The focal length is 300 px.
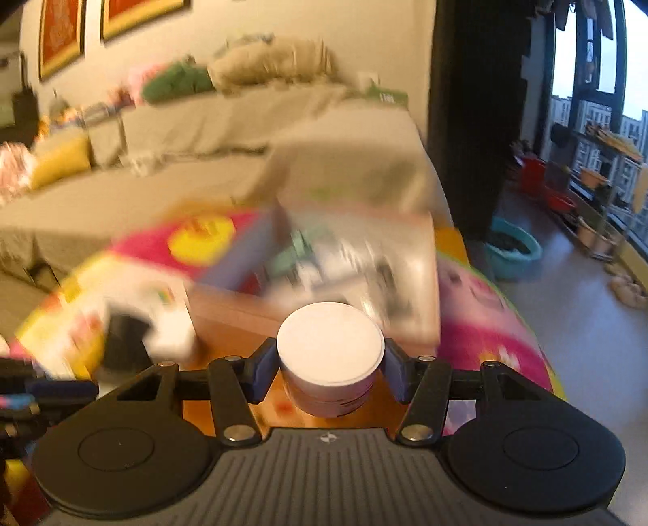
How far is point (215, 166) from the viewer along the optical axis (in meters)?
0.932

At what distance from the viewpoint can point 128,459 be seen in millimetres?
40

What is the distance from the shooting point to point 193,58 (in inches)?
41.26

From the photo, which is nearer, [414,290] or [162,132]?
[414,290]

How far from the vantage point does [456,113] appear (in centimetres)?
70.6

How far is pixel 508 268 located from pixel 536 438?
1.347 meters

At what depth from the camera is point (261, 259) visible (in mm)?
358

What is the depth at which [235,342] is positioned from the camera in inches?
9.34

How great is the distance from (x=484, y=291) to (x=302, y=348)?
0.300 meters

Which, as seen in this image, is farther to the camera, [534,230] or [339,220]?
[534,230]

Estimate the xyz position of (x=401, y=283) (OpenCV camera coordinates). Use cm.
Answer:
(7.8, 1.2, 31.9)

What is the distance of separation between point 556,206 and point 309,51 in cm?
223.3

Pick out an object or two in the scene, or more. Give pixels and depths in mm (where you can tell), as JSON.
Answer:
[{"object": "white-lidded jar", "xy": [330, 344], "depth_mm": 118}, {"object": "open cardboard box", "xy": [421, 283]}]

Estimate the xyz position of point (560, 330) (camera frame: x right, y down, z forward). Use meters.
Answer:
(0.994, 0.247, 1.003)

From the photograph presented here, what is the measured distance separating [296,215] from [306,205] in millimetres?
19

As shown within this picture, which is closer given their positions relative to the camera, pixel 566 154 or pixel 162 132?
pixel 162 132

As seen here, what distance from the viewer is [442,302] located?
31.3cm

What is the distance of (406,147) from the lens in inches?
16.85
